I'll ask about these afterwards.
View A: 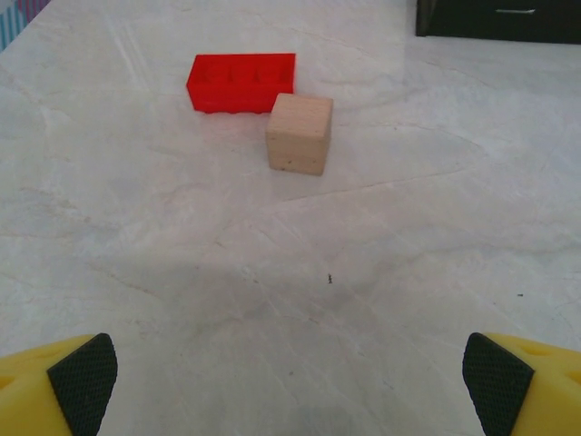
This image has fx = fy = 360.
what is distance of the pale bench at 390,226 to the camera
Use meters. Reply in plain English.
I'd estimate 0.179 meters.
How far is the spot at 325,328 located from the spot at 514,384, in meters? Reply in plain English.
They're about 0.088 meters apart.
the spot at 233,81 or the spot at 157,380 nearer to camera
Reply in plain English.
Closer: the spot at 157,380
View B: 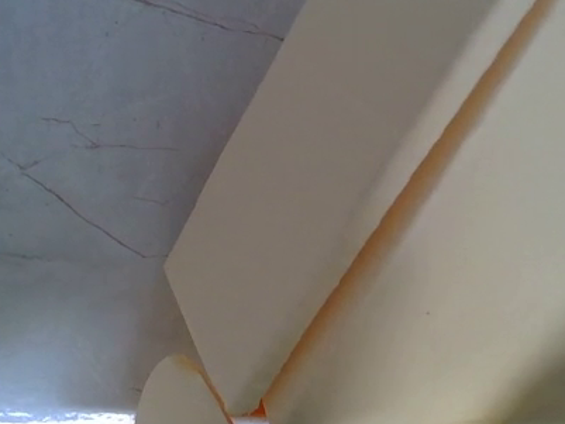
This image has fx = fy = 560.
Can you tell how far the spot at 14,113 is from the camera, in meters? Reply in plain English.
Approximately 0.099 meters.
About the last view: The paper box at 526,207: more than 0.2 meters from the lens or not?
no
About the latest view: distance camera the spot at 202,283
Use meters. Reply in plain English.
Roughly 0.098 meters.
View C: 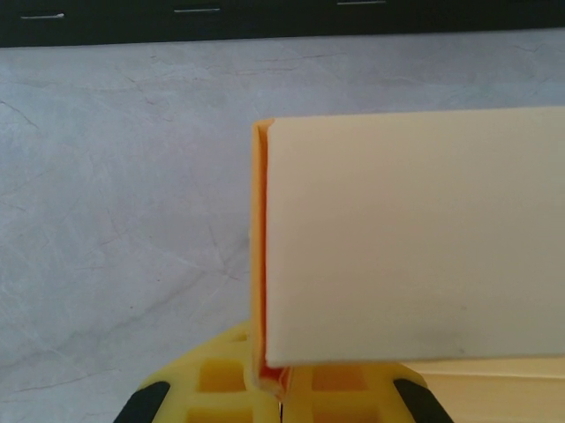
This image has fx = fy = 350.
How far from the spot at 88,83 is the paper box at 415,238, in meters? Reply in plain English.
I'd say 0.198 meters.
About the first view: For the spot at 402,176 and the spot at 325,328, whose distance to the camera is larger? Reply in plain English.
The spot at 402,176 is the more distant one.
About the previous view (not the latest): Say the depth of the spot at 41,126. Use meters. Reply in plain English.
The camera is 0.102 meters from the spot at 41,126.
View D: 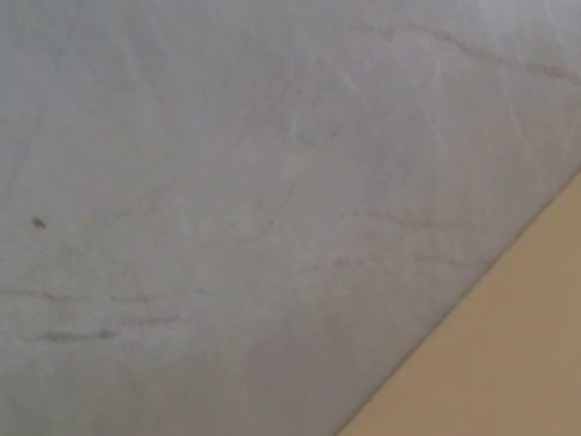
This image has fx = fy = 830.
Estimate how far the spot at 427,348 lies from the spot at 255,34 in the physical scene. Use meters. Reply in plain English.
Looks like 0.050 meters.
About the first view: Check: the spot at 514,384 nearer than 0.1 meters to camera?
yes
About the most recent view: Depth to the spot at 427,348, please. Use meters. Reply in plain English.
It's about 0.118 meters away.
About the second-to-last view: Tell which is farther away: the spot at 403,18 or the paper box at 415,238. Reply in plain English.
The more distant is the spot at 403,18.
